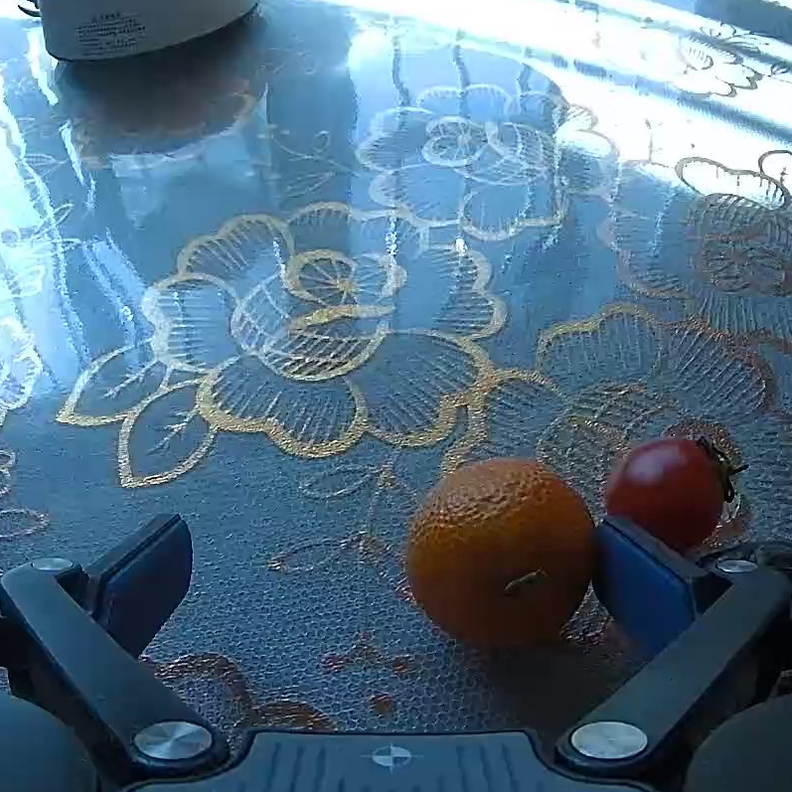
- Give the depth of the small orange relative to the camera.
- 13.6 cm.
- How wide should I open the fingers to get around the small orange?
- 3.8 cm.
